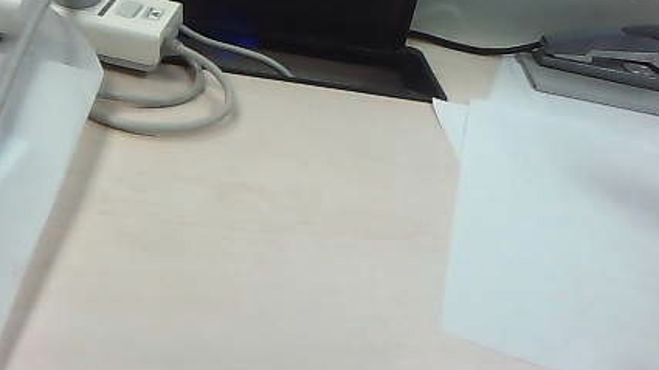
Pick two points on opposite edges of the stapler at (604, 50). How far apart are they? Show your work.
Real span ≈ 5.0 cm
Endpoints: (599, 78), (609, 28)
Apparent span = √((609 − 599)² + (78 − 28)²) = 51 px
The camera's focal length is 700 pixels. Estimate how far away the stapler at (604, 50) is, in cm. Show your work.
Depth = focal length × real span ÷ apparent span = 700 × 5.0 ÷ 51 = 68.6 cm
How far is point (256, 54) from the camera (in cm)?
59.2
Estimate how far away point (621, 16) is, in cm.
72.2
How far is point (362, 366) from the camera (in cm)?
33.4
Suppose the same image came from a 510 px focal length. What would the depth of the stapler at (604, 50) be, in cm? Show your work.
Depth = focal length × real span ÷ apparent span = 510 × 5.0 ÷ 51 = 50.0 cm
